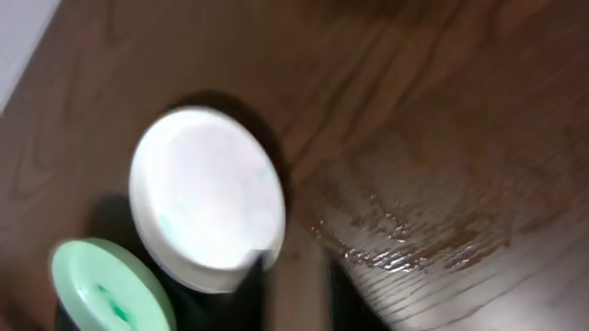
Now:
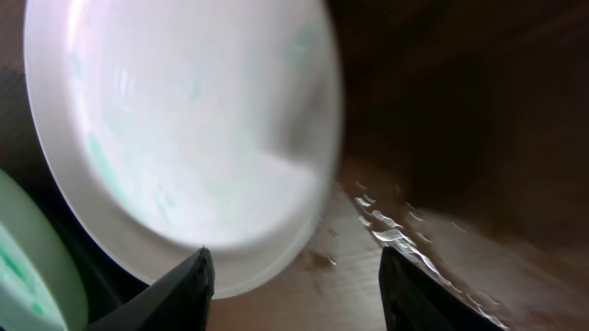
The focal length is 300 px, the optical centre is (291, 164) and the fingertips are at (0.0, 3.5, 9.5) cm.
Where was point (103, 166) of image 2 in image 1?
[169, 230]
